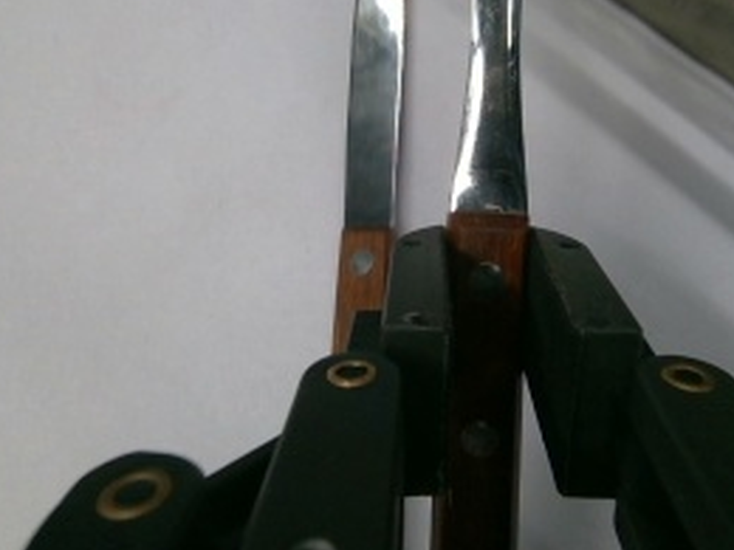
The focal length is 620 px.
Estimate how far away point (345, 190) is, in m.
0.158
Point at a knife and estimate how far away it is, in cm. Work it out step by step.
Location: (379, 12)
Opposite edges: (349, 122), (397, 125)
Size in pixels = sqrt((397 - 349)**2 + (125 - 122)**2) = 48 px
Real size ~ 1.3 cm
Depth = focal length * real size / size in pixels = 620 * 1.3 / 48 = 16.8 cm
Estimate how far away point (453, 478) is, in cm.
9.0
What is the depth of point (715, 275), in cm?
14.3
